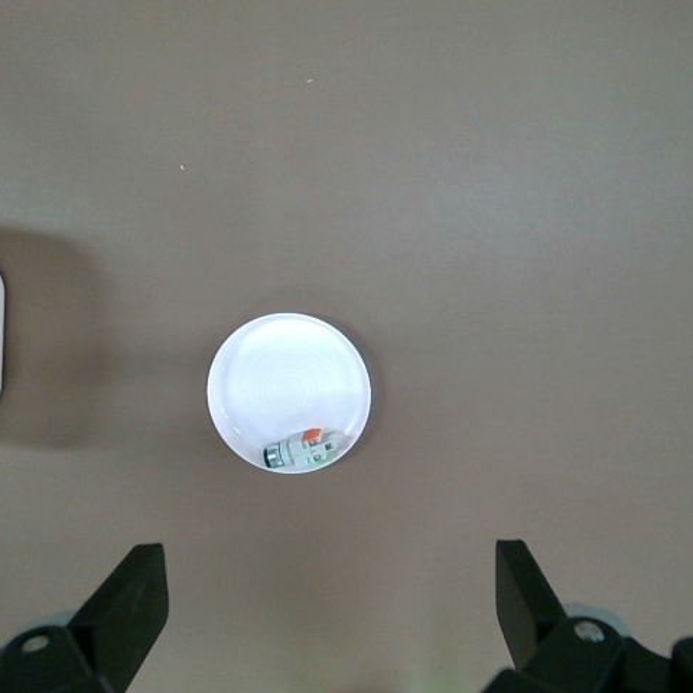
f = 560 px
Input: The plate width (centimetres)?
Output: The plate: about 18.3cm.
